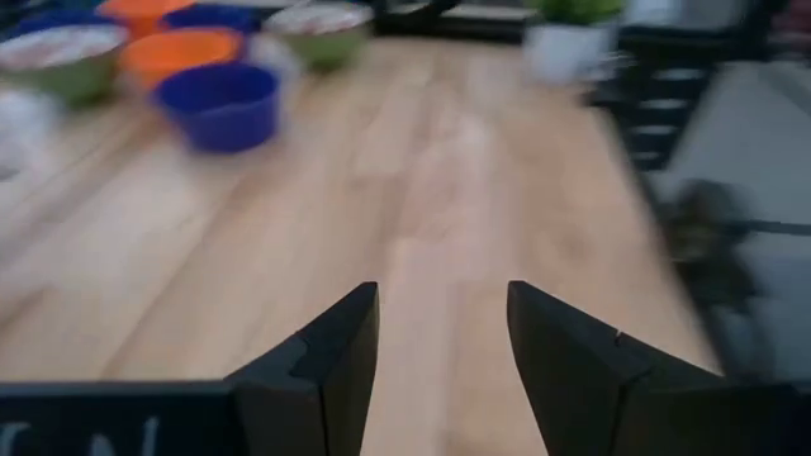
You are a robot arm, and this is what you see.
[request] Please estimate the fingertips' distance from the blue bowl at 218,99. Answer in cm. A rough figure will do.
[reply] 42 cm
